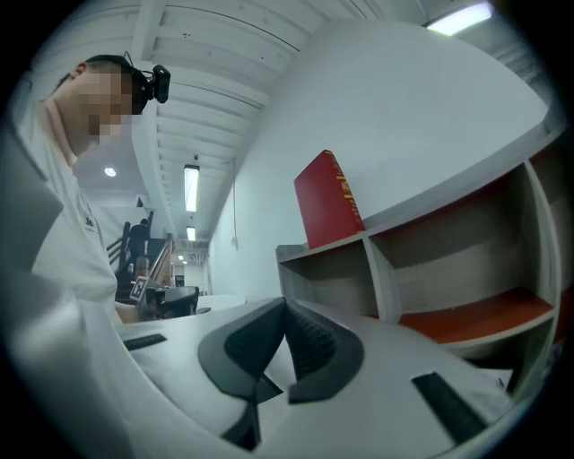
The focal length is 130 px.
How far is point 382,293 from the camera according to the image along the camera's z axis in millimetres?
200

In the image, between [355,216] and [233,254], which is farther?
[233,254]

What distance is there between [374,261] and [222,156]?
81.84 inches

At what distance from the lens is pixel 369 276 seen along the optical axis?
1.064 feet

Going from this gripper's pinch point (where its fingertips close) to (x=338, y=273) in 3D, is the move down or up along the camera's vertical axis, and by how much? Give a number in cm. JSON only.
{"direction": "down", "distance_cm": 8.6}

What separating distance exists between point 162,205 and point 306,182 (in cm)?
296.6

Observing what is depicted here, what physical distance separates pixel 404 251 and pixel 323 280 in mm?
273

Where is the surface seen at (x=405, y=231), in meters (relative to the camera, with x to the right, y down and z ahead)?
(0.285, 0.004, 0.264)

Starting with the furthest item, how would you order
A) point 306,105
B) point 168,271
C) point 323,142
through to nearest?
1. point 168,271
2. point 306,105
3. point 323,142

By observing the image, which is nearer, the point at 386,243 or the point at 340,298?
the point at 386,243

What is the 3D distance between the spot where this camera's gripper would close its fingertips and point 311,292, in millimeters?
433

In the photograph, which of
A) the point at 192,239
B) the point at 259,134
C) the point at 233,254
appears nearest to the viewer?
the point at 259,134

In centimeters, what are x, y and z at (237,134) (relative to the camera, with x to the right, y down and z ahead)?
(-60.4, -116.8, 138.6)

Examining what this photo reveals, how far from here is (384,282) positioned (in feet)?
0.71

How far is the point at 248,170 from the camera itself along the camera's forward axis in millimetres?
1190

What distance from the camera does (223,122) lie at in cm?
119.6

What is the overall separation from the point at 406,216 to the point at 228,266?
6.267ft

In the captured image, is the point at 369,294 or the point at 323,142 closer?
the point at 369,294

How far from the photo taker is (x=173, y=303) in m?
0.21

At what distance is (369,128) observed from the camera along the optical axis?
0.34 meters

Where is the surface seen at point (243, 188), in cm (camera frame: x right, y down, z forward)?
(-43.1, -41.0, 127.2)

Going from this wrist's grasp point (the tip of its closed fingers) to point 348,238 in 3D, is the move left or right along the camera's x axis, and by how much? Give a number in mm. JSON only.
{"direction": "right", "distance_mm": 131}

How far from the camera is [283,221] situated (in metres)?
0.70

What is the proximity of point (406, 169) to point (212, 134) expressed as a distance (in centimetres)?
186.8

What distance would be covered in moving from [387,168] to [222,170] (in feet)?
7.13

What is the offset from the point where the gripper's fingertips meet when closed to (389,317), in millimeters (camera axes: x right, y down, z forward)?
(204, 115, 89)

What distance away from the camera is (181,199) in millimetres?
2253
